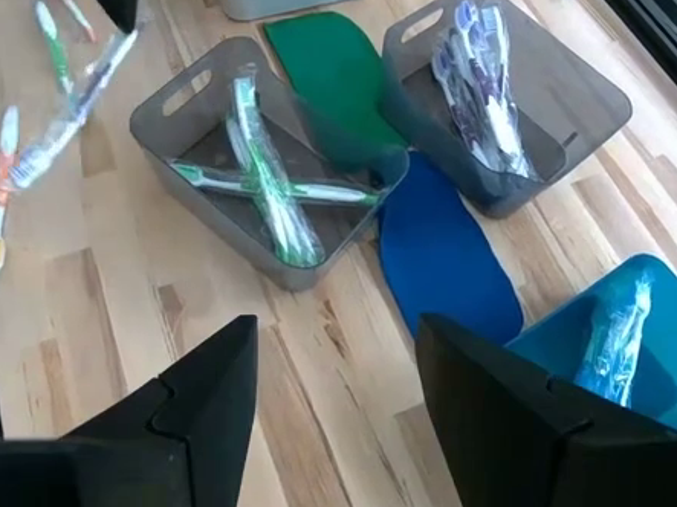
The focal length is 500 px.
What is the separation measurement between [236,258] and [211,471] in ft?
1.216

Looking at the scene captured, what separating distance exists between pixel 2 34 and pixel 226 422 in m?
0.597

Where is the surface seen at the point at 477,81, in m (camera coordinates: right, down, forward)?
(0.122, -0.153, 0.449)

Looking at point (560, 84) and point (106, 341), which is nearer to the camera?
point (106, 341)

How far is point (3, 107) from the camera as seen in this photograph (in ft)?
1.505

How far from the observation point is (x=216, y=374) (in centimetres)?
7.3

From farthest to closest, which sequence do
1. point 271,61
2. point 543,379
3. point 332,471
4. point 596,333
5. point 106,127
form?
point 271,61, point 106,127, point 596,333, point 332,471, point 543,379

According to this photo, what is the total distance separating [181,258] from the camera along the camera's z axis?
1.390 ft

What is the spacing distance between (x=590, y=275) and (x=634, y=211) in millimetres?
90

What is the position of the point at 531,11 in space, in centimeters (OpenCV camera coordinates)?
(22.2, -28.2, 58.9)

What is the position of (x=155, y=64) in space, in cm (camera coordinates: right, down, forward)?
(-19.2, -19.7, 49.9)

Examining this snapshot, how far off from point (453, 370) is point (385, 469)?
1.071ft

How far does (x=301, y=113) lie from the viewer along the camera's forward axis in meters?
0.462

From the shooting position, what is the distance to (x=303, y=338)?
411mm

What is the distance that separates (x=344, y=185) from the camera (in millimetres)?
466

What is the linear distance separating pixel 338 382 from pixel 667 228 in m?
0.349

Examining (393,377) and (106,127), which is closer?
(393,377)

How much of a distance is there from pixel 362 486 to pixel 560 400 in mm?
343

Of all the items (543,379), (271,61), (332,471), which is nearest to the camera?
(543,379)

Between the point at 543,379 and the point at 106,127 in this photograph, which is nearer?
the point at 543,379

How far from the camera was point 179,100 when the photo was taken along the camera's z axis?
0.407m

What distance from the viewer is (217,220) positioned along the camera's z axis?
0.402 metres

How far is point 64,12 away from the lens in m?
0.512
